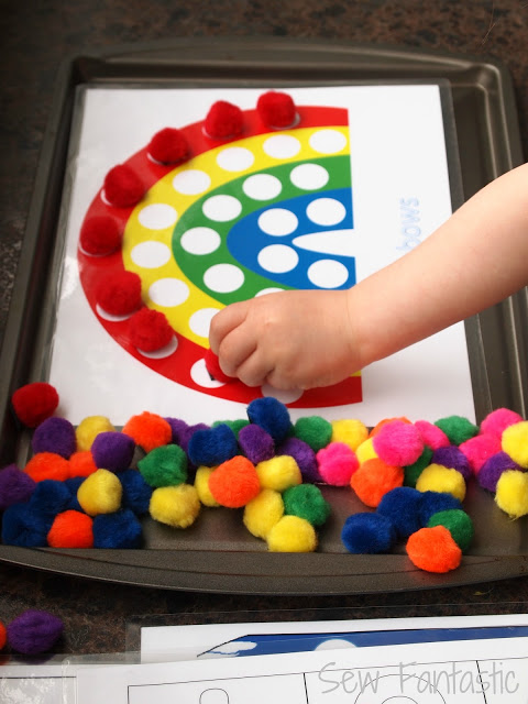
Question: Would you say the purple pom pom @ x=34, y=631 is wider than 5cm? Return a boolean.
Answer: False

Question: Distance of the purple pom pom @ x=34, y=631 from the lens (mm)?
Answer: ~603mm

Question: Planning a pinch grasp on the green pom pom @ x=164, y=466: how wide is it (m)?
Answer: ~0.023m

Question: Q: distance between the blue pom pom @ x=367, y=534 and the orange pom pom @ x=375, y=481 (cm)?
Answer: ~3.2cm

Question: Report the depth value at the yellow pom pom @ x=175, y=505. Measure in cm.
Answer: ~64.1cm

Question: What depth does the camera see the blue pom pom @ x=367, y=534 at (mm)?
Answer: ~631mm

